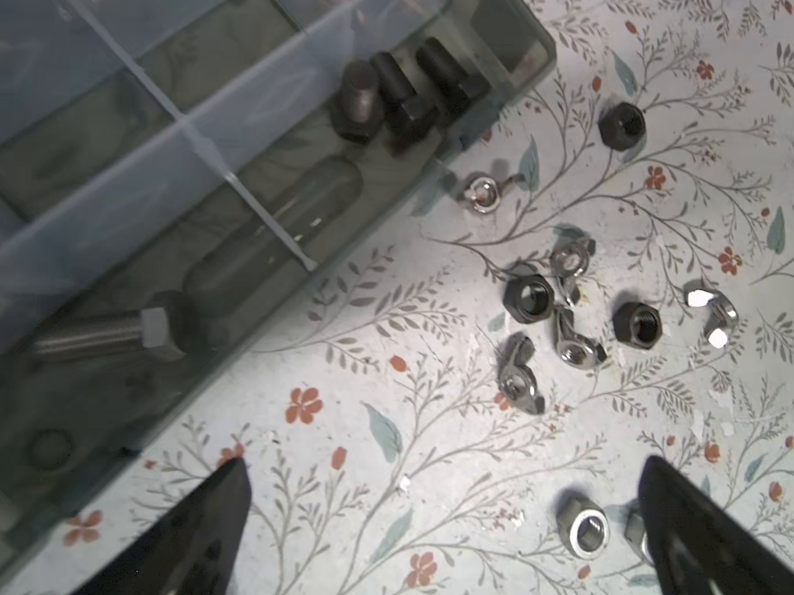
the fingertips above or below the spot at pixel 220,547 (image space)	above
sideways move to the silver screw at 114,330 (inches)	left 5.0
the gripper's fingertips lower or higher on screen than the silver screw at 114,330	lower
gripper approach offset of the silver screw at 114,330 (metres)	0.061
